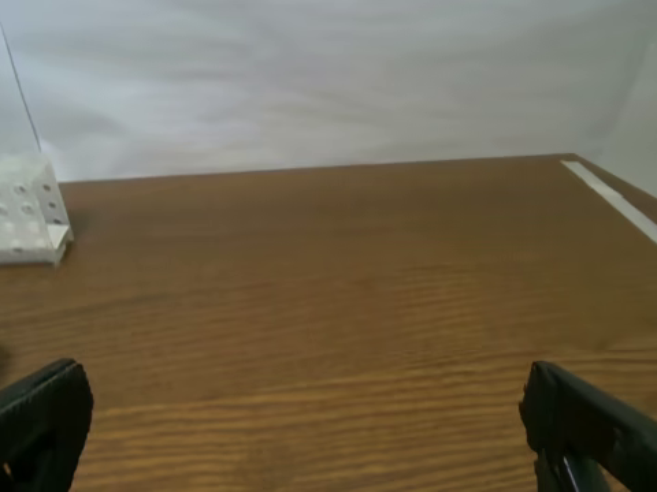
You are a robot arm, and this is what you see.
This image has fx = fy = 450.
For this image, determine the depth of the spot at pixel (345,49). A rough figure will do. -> Roughly 56 centimetres from the viewpoint.
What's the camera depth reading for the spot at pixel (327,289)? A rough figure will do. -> Approximately 40 centimetres.
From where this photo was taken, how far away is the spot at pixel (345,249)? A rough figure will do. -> Depth: 46 centimetres.
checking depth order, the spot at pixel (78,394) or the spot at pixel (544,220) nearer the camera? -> Should be the spot at pixel (78,394).
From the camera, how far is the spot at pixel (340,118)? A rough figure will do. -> Its depth is about 61 centimetres.
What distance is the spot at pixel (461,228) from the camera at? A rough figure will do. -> That's 51 centimetres.
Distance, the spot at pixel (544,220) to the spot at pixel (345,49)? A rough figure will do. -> Just about 32 centimetres.
